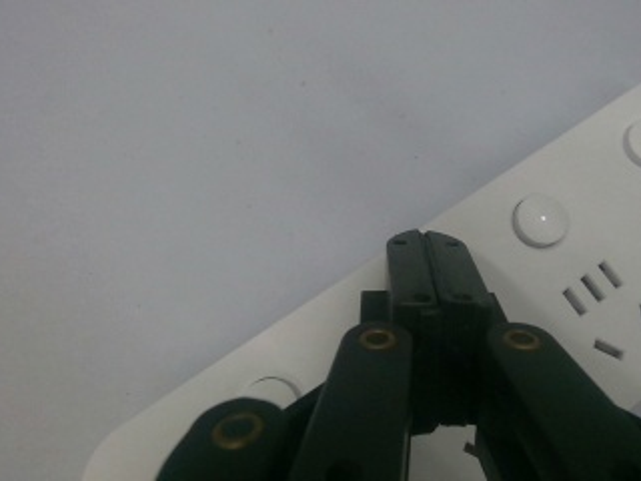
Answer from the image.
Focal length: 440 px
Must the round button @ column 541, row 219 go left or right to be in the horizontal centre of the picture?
Left.

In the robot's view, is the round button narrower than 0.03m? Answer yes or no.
Yes.

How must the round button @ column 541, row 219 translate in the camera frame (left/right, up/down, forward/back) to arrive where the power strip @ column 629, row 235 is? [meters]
0.025m right / 0.004m down / 0.002m forward.

